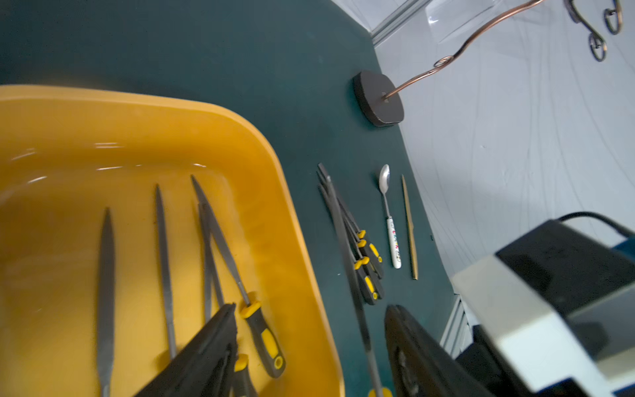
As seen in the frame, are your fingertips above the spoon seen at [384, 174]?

No

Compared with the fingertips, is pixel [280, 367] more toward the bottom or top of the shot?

Bottom

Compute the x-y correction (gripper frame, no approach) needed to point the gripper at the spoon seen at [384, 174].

Right: 13.3 cm, down: 7.3 cm

